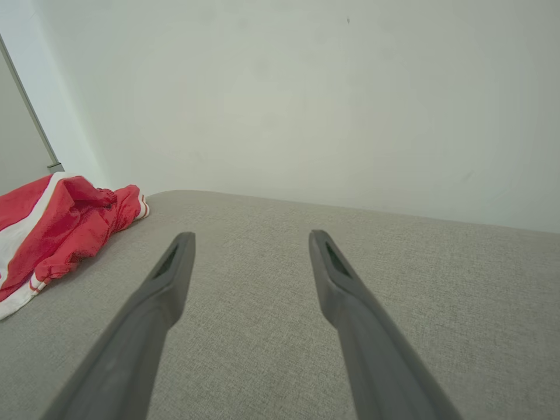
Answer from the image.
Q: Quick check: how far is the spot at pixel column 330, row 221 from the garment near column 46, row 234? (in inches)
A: 13.7 inches.
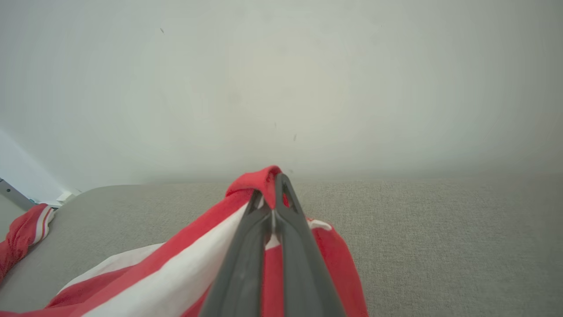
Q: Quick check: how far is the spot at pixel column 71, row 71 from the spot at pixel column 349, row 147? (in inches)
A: 25.5 inches.
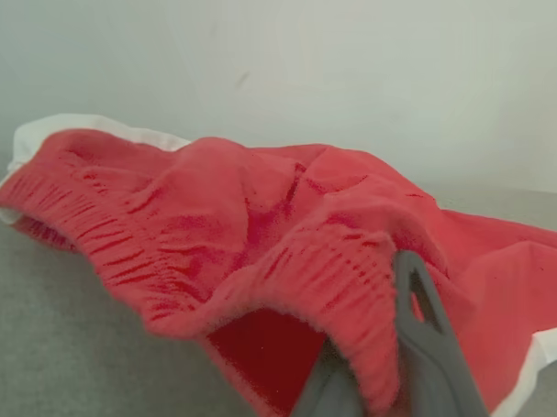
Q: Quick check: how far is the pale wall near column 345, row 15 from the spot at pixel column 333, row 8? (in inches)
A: 0.5 inches.
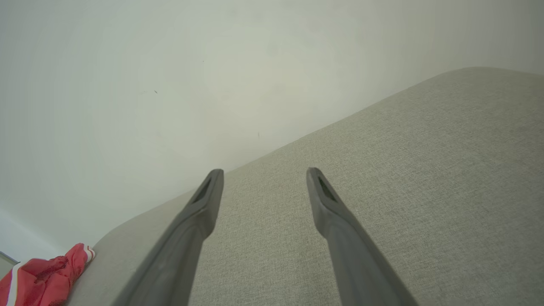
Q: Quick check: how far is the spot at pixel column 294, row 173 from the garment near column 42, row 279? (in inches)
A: 21.8 inches.
